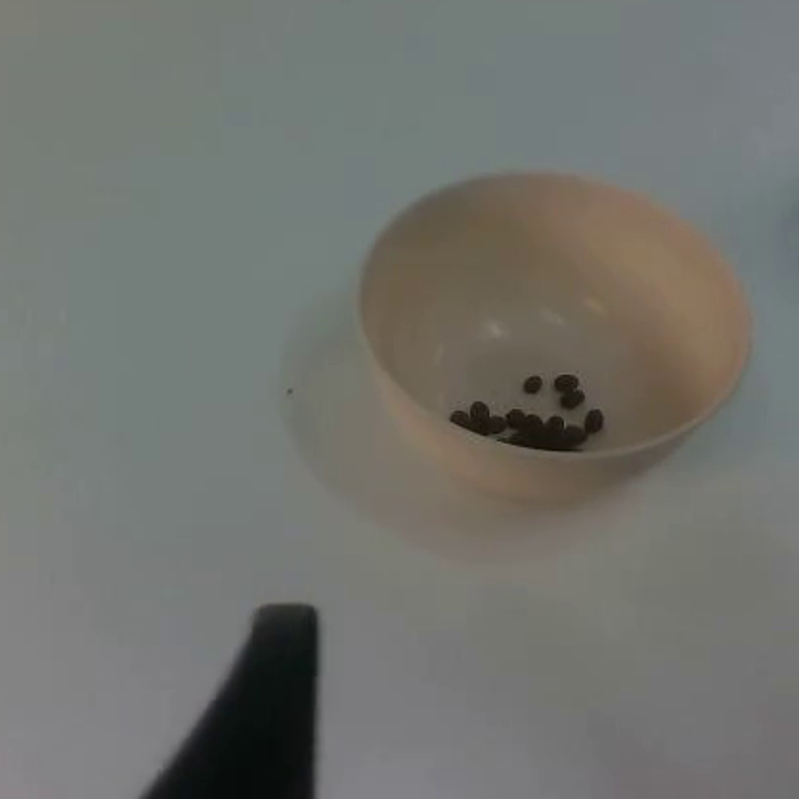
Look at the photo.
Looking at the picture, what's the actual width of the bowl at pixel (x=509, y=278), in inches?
Close to 5.8 inches.
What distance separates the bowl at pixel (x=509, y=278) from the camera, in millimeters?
Close to 510 millimeters.
